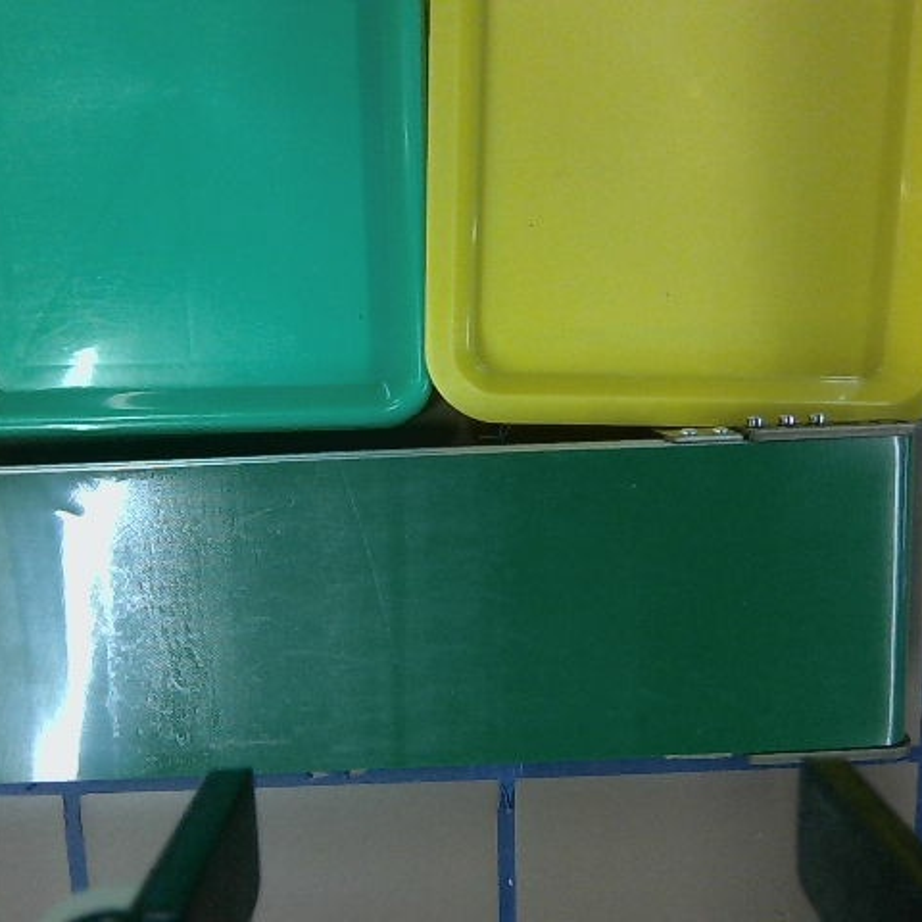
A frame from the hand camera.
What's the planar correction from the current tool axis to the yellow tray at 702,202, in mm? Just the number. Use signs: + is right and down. [112, -155]
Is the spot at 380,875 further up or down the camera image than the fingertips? down
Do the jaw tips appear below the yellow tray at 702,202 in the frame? yes
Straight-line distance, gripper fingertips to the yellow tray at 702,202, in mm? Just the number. 367
